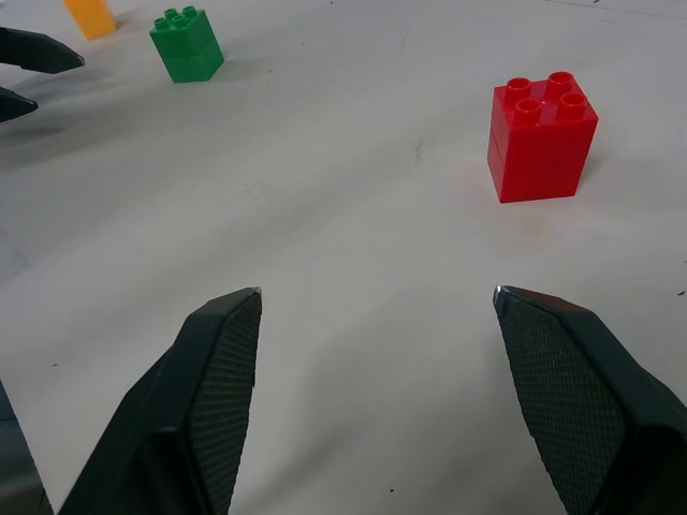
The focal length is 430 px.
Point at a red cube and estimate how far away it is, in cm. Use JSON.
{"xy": [544, 120], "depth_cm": 15.1}
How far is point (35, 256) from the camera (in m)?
0.210
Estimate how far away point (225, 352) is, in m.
0.074
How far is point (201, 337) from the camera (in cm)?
7.1
